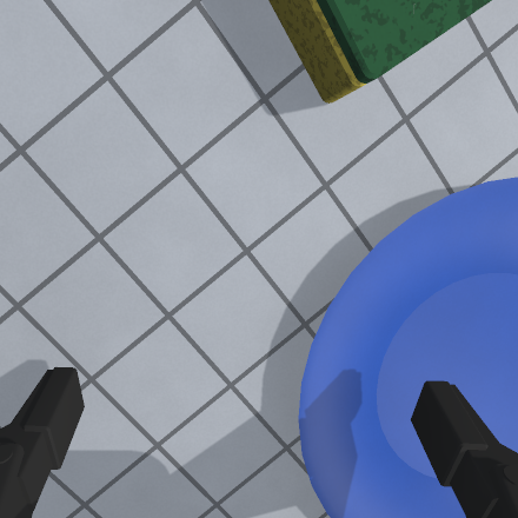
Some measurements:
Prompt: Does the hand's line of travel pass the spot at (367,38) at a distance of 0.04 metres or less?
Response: No

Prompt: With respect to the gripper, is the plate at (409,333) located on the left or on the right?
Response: Right

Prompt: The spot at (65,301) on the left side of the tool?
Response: Yes

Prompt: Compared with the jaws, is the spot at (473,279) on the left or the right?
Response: Right

